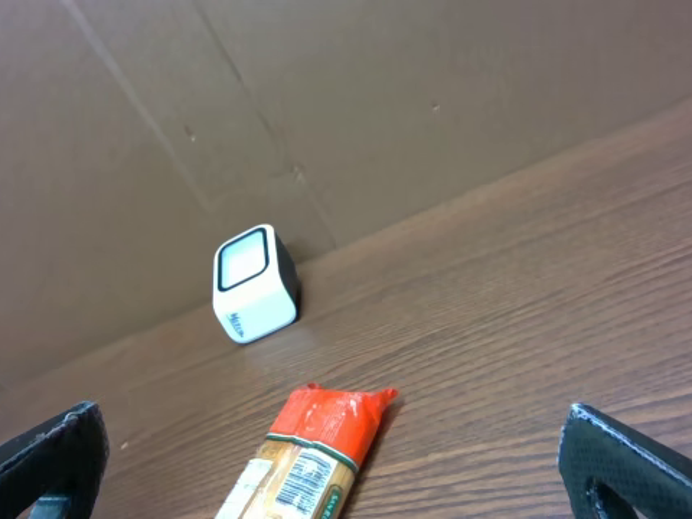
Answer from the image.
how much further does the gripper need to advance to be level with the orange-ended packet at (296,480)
13.7 cm
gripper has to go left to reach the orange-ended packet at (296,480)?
yes
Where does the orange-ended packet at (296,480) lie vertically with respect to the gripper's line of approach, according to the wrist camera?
down by 17.9 cm
